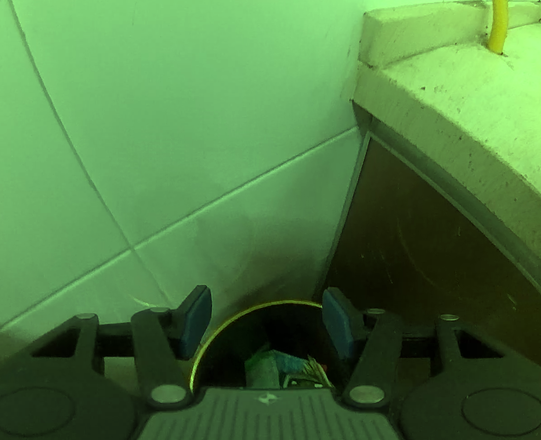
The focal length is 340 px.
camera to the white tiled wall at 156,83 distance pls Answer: 14.8 centimetres from the camera.
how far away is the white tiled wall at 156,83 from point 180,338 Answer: Best guess: 11.9 centimetres.
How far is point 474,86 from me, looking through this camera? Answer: Roughly 21.5 centimetres from the viewpoint.
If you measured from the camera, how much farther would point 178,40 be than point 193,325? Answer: Close to 3.2 centimetres.
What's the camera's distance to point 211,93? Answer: Around 17.4 centimetres.
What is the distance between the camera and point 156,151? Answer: 17.9 centimetres, roughly.
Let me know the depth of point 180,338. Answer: Looks like 9.5 centimetres.
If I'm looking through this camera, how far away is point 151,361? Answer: The camera is 7.1 centimetres from point 151,361.
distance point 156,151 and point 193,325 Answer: About 11.0 centimetres, straight-line.
